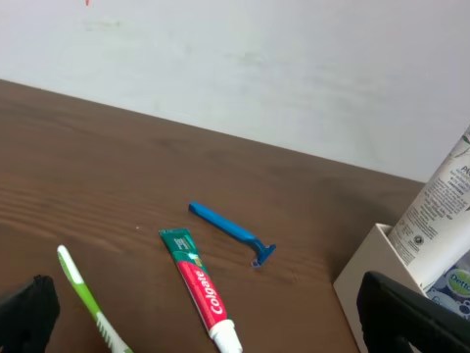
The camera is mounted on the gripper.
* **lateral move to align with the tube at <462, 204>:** right: 198 mm
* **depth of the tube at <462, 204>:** 236 mm
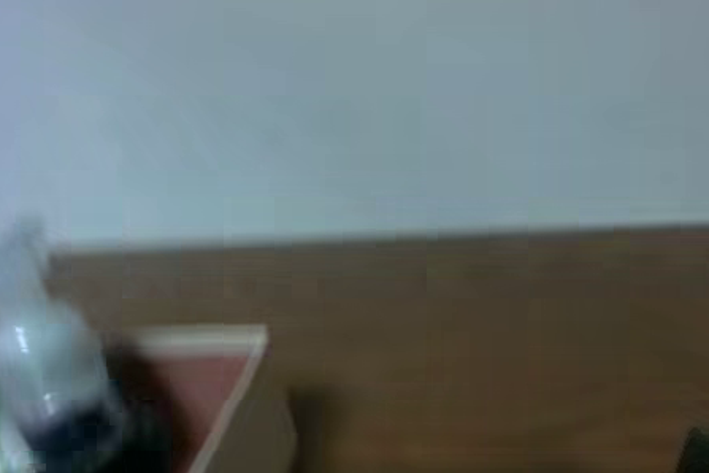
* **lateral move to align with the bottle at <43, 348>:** left: 181 mm
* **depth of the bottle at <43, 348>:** 243 mm
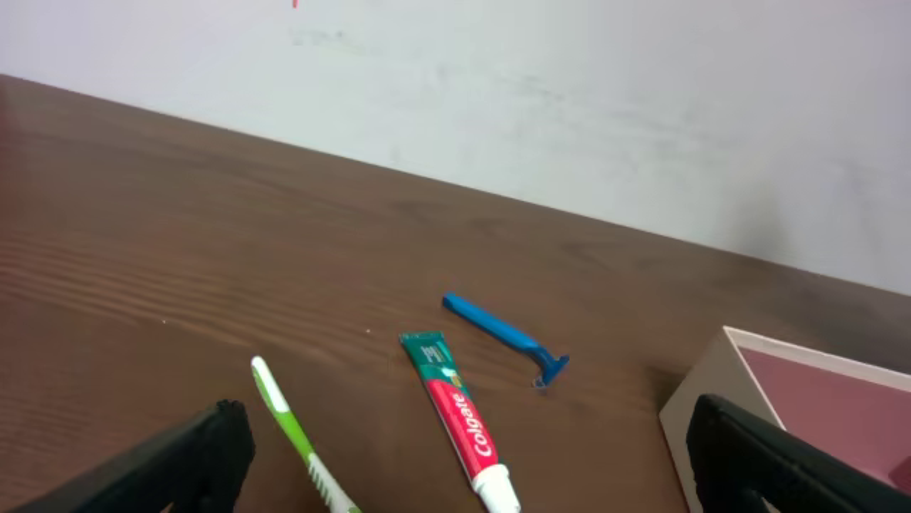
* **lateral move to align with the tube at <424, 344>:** left: 24 mm
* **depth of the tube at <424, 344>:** 334 mm
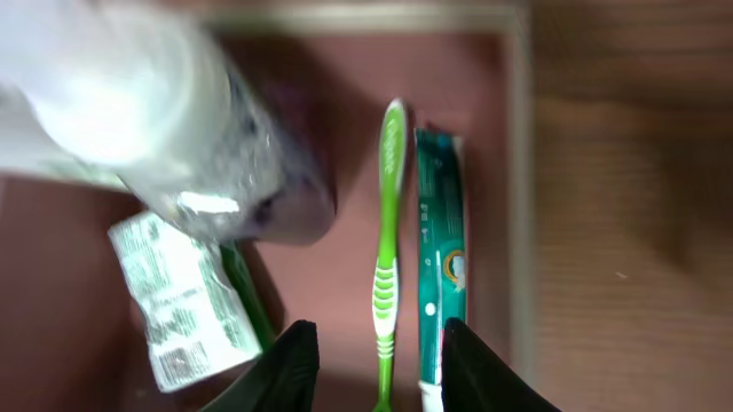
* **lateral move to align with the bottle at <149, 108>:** left: 48 mm
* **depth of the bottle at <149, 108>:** 82 mm
